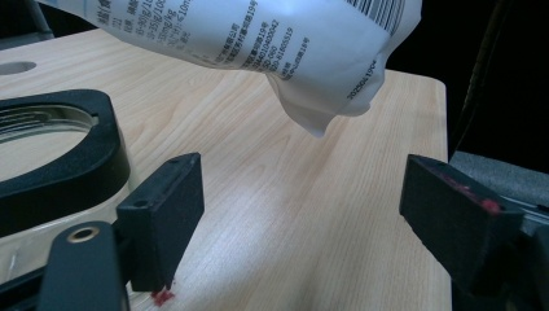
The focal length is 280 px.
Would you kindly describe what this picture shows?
A white printed packet hangs above a light wooden table, with a clear black-rimmed container at the left and two dark gripper jaws in the foreground.
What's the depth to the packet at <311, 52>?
74 mm
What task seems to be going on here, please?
The gripper seems to be handling a white packet near an open clear container, perhaps to empty it.
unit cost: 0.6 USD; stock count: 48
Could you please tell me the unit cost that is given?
0.6 USD
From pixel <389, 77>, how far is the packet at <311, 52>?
343 mm
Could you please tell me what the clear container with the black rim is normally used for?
Holding or storing things
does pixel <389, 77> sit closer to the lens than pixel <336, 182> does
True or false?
false
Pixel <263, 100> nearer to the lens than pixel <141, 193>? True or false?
false
